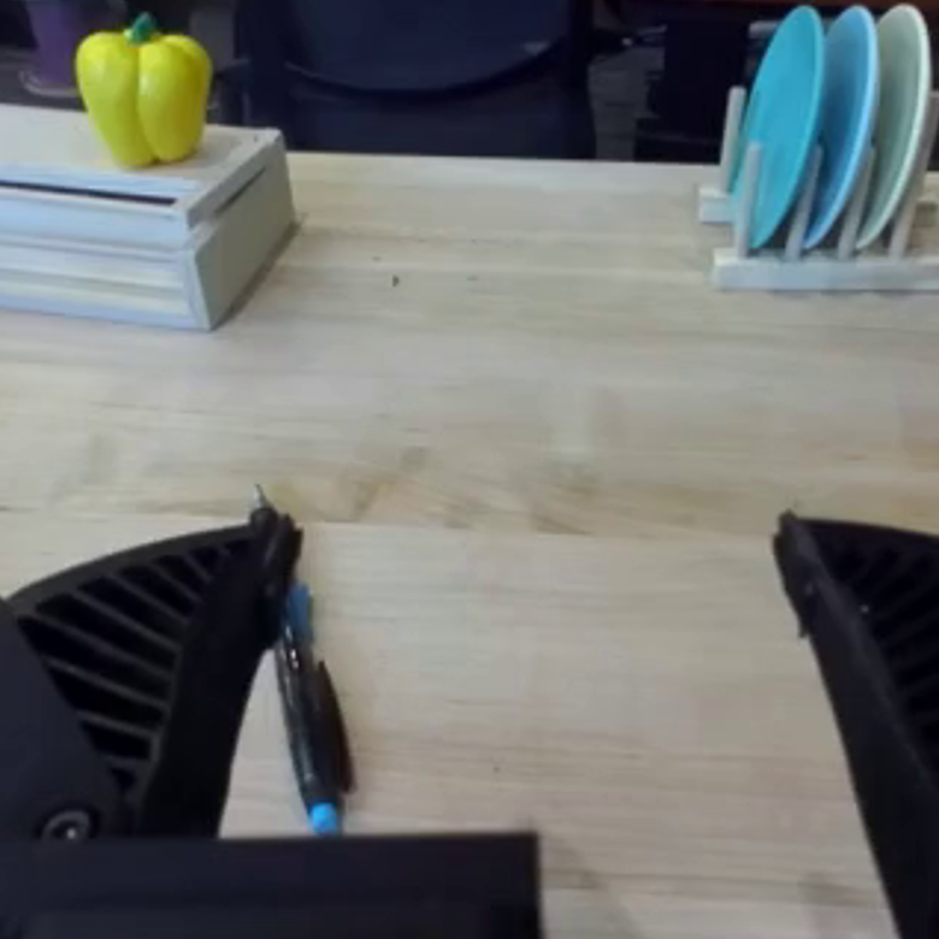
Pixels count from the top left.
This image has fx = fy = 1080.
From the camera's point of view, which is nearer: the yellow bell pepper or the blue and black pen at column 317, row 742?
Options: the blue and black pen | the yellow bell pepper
the blue and black pen
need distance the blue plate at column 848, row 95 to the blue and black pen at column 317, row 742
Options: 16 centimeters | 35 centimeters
35 centimeters
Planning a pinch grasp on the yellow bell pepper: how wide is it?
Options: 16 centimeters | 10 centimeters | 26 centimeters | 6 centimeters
6 centimeters
